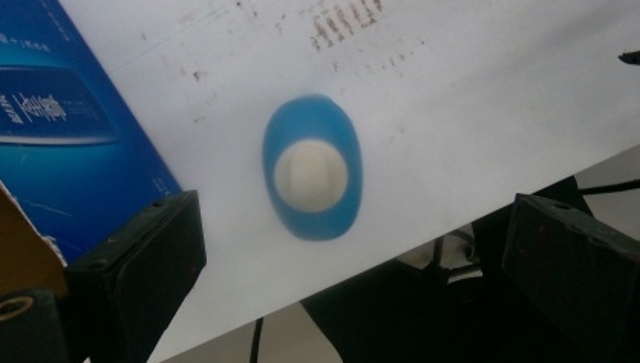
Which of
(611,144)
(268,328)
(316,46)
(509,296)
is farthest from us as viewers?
(268,328)

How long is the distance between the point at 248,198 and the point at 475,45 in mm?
253

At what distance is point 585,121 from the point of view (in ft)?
1.02

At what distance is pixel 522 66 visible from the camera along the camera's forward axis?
29.9cm

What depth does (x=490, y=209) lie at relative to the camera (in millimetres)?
327

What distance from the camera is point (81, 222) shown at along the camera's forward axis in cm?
20.3

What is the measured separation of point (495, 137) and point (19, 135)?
1.189ft

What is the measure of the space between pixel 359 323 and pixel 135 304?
18.23 inches

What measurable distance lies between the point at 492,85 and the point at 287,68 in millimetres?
188

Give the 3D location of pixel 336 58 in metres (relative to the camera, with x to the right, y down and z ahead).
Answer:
(0.014, -0.110, 0.298)

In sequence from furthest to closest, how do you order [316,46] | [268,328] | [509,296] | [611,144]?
[268,328]
[509,296]
[611,144]
[316,46]

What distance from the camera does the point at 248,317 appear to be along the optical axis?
0.36 meters

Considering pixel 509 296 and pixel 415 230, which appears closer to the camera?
pixel 415 230

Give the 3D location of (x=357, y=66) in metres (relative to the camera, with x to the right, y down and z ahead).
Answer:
(0.034, -0.103, 0.299)

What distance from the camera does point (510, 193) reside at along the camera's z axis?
1.063ft

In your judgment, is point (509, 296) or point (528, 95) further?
point (509, 296)

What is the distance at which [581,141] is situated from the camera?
31.5 cm

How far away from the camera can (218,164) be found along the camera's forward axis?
1.055 ft

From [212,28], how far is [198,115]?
0.08m

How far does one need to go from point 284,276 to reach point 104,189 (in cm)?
18.5

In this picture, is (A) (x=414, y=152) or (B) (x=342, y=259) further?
(B) (x=342, y=259)

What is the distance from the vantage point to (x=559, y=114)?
1.014 ft

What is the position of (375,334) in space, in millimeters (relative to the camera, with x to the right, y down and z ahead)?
(80, 220, 475)
